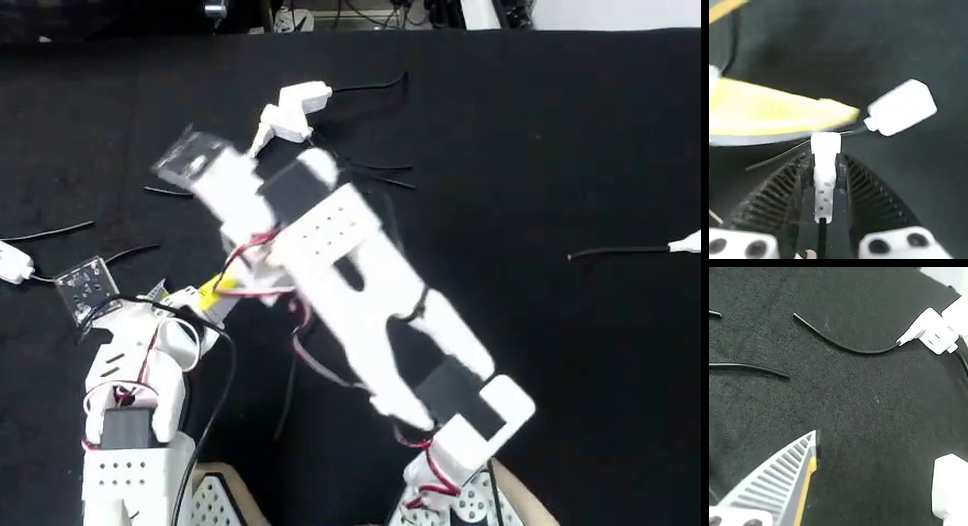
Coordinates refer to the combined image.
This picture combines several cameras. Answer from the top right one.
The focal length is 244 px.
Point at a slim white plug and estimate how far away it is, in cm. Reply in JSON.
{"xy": [825, 178], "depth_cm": 12.6}
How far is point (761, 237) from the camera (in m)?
0.075
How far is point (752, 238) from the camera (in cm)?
7.5
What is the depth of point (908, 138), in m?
0.237
